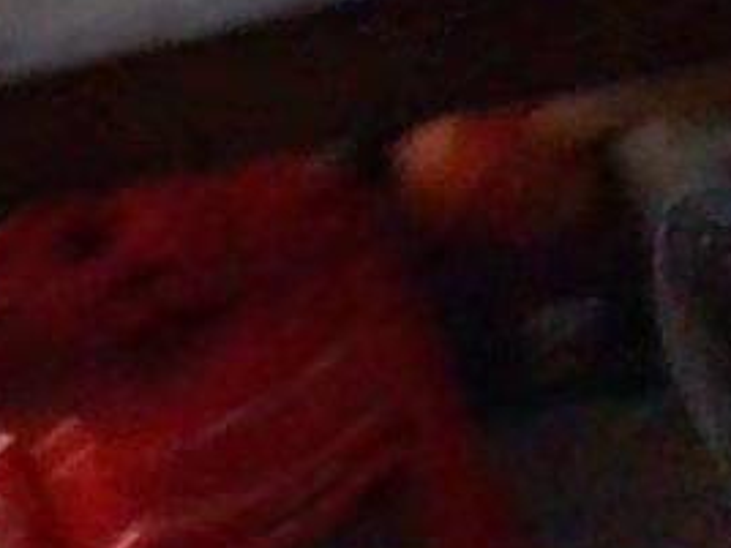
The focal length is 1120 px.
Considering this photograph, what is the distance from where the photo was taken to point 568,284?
3.538 feet

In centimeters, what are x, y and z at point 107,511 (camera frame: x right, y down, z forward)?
(-14.4, 13.1, 62.3)

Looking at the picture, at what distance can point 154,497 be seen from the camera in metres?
0.616

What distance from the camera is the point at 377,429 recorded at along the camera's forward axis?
0.683 m

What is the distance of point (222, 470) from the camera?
0.624m

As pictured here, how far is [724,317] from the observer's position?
0.099 metres

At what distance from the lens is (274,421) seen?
2.087ft

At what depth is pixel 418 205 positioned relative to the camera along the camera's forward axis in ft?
3.372

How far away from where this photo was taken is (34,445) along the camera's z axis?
0.624 meters

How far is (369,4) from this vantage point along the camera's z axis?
0.350 m

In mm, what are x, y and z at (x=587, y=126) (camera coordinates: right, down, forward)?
(189, -128, 976)
